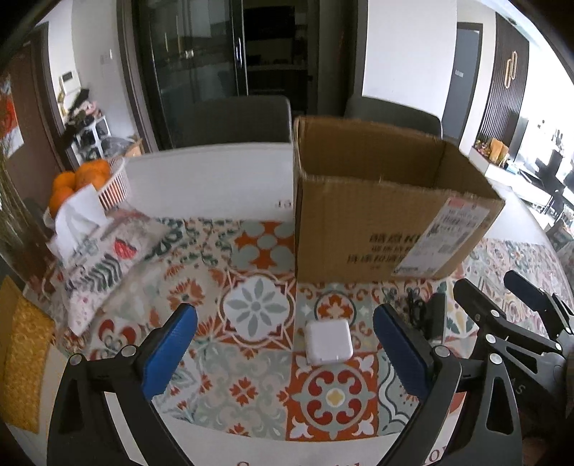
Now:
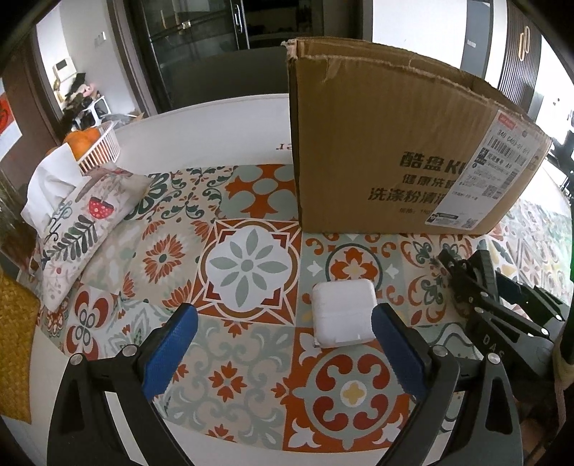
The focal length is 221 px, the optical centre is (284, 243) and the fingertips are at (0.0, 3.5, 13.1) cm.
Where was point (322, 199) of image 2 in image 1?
[313, 262]
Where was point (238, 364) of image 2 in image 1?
[251, 378]
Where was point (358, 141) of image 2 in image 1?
[340, 229]
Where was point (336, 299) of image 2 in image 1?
[322, 331]
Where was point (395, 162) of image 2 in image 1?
[366, 240]
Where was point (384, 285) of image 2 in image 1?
[357, 321]
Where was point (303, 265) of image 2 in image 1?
[298, 307]
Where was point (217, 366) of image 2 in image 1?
[235, 380]
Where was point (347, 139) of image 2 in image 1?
[332, 228]
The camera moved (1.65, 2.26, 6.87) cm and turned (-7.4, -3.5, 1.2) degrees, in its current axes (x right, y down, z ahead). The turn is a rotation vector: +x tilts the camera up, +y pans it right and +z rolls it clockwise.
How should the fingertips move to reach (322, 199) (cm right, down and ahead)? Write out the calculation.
Same point in image 1: (313, 262)
Lens distortion: small
Without the rotation = (313, 262) rotated by (7.4, 3.5, -1.2) degrees = (327, 233)
Disparity in y = 233 - 199 = 34 px
Pixels from centre = 233 - 243 = -10 px
Depth = (focal length × move down - pixels from centre × move ahead) / disparity = (221 × 2.26 - (-10) × 6.87) / 34 = (499.46 - (-68.7)) / 34 = 568.16 / 34 = 16.7 cm
Right of the camera = (x - centre x) × depth / focal length = (322 - 284) × 16.7 / 221 = 2.9 cm
Down from the camera = (y - centre y) × depth / focal length = (199 - 243) × 16.7 / 221 = -3.3 cm
From the fingertips = (right, down, depth) - fingertips = (2.9, -3.3, 16.7) - (0.0, 3.5, 13.1) = (2.9, -6.8, 3.6) cm
Between the fingers? no
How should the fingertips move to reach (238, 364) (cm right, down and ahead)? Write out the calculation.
Same point in image 1: (251, 378)
Lens distortion: large, but it mostly cancels out here
Without the rotation = (251, 378) rotated by (7.4, 3.5, -1.2) degrees = (269, 341)
Disparity in x = 269 - 238 = 31 px
Pixels from centre = 269 - 284 = -15 px
Depth = (focal length × move right - pixels from centre × move ahead) / disparity = (221 × 1.65 - (-15) × 6.87) / 31 = (364.65 - (-103.05)) / 31 = 467.7 / 31 = 15.1 cm
Right of the camera ≈ -3.6 cm
Down from the camera ≈ 9.3 cm
From the fingertips = (right, down, depth) - fingertips = (-3.6, 9.3, 15.1) - (0.0, 3.5, 13.1) = (-3.6, 5.8, 2.0) cm
Between the fingers? no
